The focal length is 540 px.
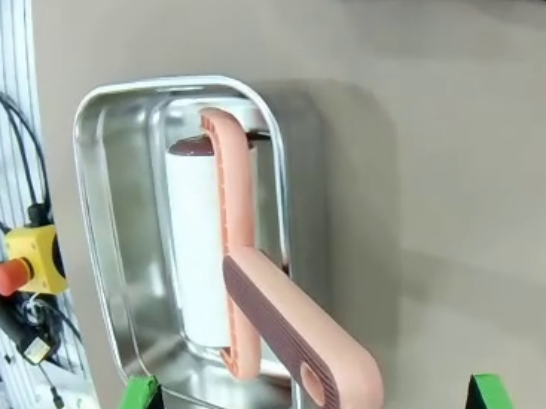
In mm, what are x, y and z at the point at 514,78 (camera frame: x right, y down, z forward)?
(98, -54, 202)

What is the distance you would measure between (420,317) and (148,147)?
0.590 feet

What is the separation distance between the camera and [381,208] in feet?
0.82

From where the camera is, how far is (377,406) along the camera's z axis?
0.15 metres

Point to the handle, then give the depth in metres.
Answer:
(298, 336), 0.165 metres

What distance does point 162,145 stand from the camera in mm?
308

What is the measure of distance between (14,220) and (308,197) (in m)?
0.60

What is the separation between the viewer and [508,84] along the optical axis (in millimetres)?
204

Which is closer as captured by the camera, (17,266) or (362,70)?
(362,70)

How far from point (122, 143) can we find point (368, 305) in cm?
16.0

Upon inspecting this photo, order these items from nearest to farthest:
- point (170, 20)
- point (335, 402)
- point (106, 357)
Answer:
1. point (335, 402)
2. point (170, 20)
3. point (106, 357)

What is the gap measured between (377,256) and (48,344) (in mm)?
589

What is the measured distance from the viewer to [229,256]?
0.23 metres

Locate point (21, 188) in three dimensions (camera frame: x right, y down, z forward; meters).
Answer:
(-0.336, -0.027, 0.665)

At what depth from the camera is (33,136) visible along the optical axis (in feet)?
2.04

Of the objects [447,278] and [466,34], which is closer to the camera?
[466,34]

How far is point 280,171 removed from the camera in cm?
20.9

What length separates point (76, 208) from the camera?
1.230 ft
